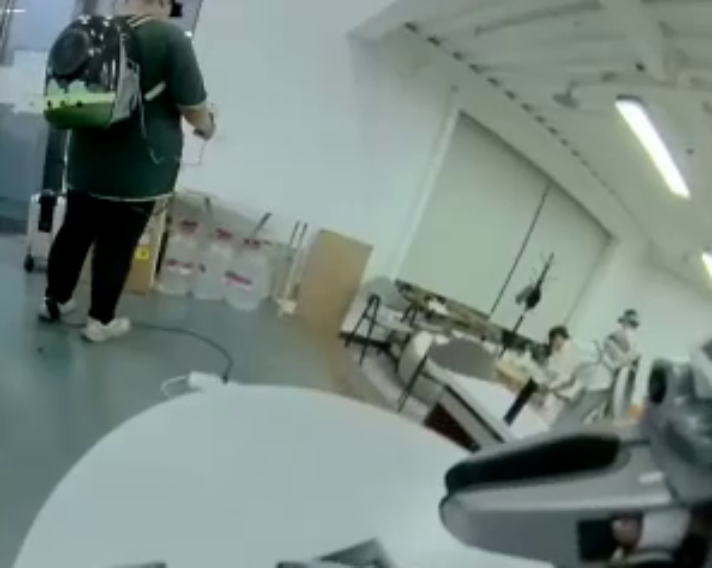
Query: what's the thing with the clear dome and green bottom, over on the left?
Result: a backpack
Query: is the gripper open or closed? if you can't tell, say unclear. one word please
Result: unclear
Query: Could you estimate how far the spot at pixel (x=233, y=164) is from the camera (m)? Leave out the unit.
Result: 2.95
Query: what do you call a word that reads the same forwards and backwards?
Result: it's called a palindrome.
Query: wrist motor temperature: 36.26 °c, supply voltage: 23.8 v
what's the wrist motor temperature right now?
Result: the wrist motor temperature is 36.26 °c.
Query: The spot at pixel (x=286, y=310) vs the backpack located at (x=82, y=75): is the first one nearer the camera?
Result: no
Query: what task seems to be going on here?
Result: it's not clear that any task is under way, since the gripper doesn't seem to be handling anything.
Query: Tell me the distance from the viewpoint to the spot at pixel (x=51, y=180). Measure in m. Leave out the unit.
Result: 2.49
